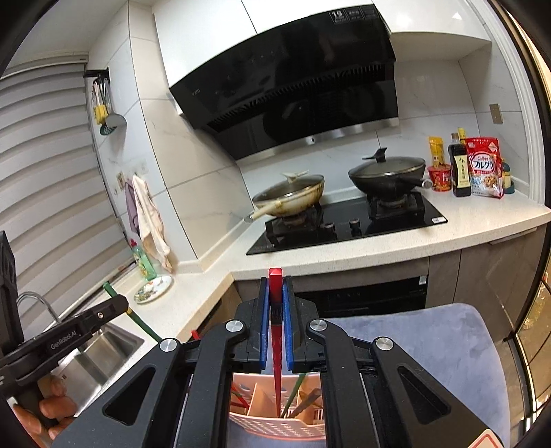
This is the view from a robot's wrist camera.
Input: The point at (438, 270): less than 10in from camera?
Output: No
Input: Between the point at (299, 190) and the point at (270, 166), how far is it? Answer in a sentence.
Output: From the point at (270, 166) to the point at (299, 190) it is 17.4in.
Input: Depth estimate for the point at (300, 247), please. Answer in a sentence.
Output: The distance between the lens and the point at (300, 247) is 29.7in.
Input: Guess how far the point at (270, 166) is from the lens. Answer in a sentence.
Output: Seen from the camera, the point at (270, 166) lies at a depth of 45.8in.
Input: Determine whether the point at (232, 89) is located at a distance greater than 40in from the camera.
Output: No
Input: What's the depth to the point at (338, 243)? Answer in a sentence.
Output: From where the picture was taken, the point at (338, 243) is about 27.2in away.
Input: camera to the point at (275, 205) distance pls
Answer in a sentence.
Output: The camera sees the point at (275, 205) at a depth of 30.9in.
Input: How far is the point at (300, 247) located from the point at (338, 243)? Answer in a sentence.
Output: Taking depth into account, the point at (300, 247) and the point at (338, 243) are 5.5in apart.
